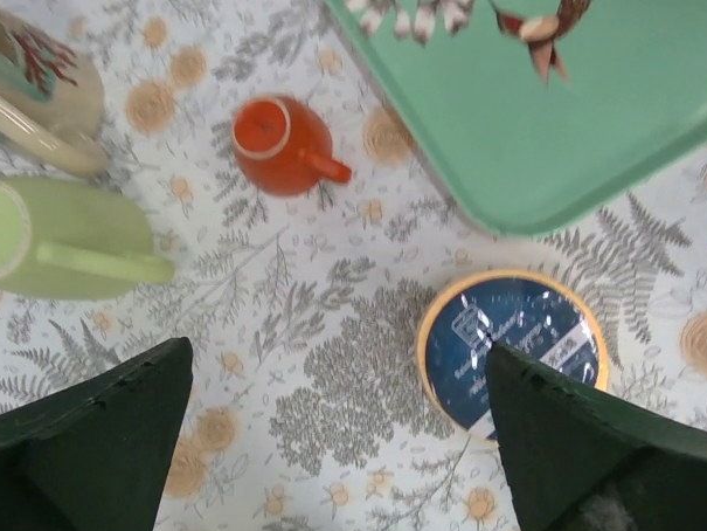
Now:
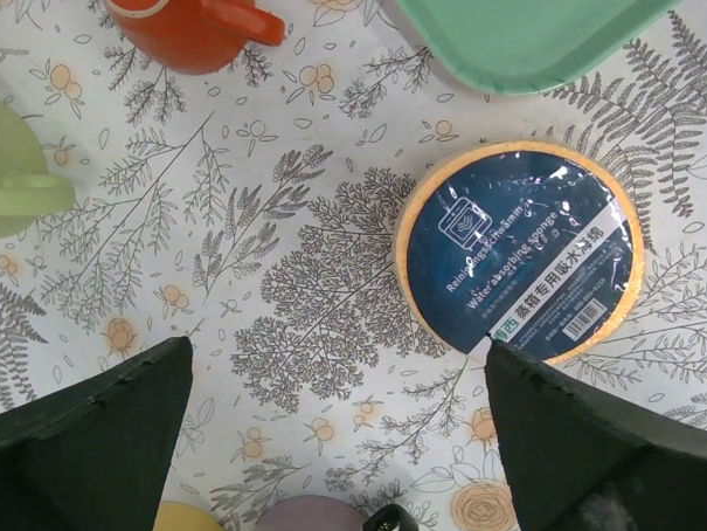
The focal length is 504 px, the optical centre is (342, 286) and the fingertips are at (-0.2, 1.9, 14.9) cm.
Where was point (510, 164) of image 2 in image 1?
[508, 285]
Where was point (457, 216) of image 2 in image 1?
[466, 320]
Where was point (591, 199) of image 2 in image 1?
[567, 317]
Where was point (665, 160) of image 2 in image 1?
[628, 298]
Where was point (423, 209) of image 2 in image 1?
[441, 312]
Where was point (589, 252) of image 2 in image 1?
[566, 357]
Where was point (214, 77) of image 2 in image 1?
[294, 201]
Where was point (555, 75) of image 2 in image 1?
[546, 226]
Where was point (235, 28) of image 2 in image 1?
[319, 170]
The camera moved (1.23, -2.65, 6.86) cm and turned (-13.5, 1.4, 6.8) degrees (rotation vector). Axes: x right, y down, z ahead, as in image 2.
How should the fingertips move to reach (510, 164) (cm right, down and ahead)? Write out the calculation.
In image 1: (508, 285)
Lens distortion: small
Corrected for the turn = (508, 285) rotated by (13.5, -1.4, -6.8) degrees = (491, 145)
Shift in x = 491 − 510 = -19 px
Pixels from centre = 491 − 342 = 149 px
Depth = (focal length × move right − pixels from centre × move ahead) / shift = (504 × 1.23 − 149 × 6.86) / (-19) = (619.92 − 1022.14) / (-19) = -402.22 / (-19) = 21.2 cm
Right of the camera = (x − centre x) × depth / focal length = (510 − 342) × 21.2 / 504 = 7.1 cm
Down from the camera = (y − centre y) × depth / focal length = (164 − 286) × 21.2 / 504 = -5.1 cm
From the fingertips = (right, down, depth) − fingertips = (7.1, -5.1, 21.2) − (-0.2, 1.9, 14.9) = (7.3, -7.0, 6.3) cm
Is that point where the fingertips would close? no
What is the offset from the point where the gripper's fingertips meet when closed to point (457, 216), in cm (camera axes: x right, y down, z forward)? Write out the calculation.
In image 1: (466, 320)
Lens distortion: small
Corrected for the turn = (466, 320) rotated by (13.5, -1.4, -6.8) degrees = (451, 186)
Shift in y = 186 − 216 = -30 px
Pixels from centre = 186 − 286 = -100 px
Depth = (focal length × move down − pixels from centre × move ahead) / shift = (504 × (-2.65) − (-100) × 6.86) / (-30) = (-1335.6 − (-686)) / (-30) = -649.6 / (-30) = 21.7 cm
Right of the camera = (x − centre x) × depth / focal length = (457 − 342) × 21.7 / 504 = 5.0 cm
Down from the camera = (y − centre y) × depth / focal length = (216 − 286) × 21.7 / 504 = -3.0 cm
From the fingertips = (right, down, depth) − fingertips = (5.0, -3.0, 21.7) − (-0.2, 1.9, 14.9) = (5.2, -4.9, 6.8) cm
Is that point where the fingertips would close? no
